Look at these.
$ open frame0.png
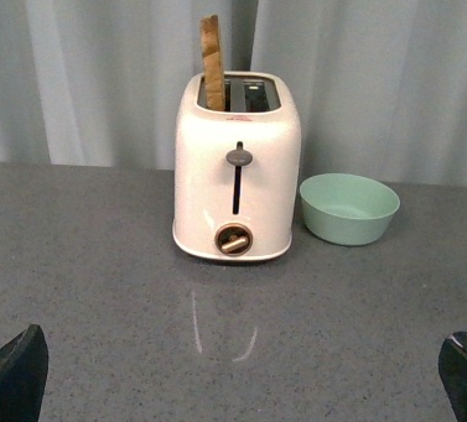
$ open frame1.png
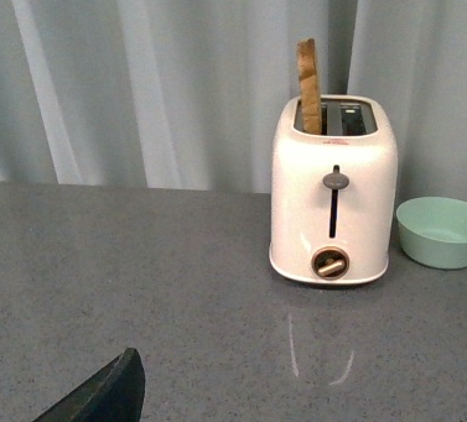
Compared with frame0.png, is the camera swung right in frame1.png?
no
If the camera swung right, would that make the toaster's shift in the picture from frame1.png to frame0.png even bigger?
yes
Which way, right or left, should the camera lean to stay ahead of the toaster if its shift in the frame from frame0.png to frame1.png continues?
right
